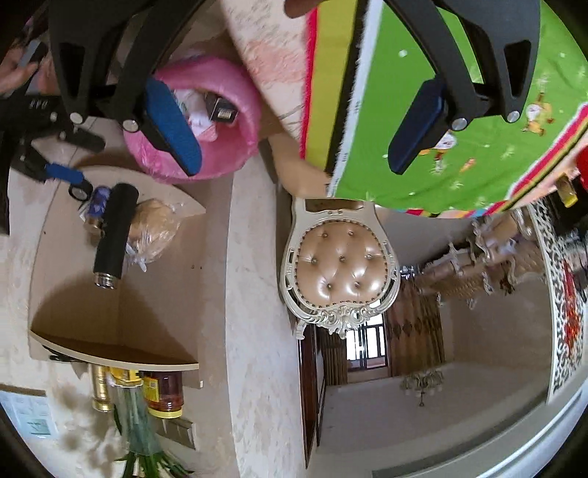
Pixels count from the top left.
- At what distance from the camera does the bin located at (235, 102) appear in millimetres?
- 263 mm.
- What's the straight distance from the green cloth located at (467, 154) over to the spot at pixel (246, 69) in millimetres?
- 478 mm.
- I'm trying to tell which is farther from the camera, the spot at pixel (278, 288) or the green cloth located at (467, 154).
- The spot at pixel (278, 288).
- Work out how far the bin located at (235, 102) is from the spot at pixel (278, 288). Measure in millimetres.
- 828 mm.
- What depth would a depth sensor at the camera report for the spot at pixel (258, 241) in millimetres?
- 753 mm.
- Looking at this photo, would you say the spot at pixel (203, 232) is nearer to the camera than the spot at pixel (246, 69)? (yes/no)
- No.
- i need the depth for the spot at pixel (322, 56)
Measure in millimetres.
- 218 mm.
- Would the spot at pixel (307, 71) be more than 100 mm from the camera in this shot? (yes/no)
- Yes.
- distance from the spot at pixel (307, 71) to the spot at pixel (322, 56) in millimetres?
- 31 mm.
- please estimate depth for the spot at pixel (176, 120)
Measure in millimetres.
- 79 mm.
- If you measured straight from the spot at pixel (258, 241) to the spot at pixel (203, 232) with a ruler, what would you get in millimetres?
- 262 mm.
